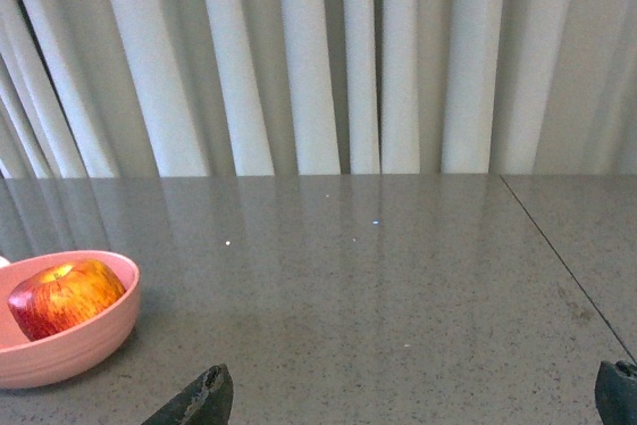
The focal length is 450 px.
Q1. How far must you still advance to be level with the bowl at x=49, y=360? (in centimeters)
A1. 14.2

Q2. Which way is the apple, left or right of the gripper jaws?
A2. left

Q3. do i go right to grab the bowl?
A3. No

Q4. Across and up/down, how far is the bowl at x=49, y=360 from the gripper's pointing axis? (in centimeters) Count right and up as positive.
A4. [-20.9, -12.2]

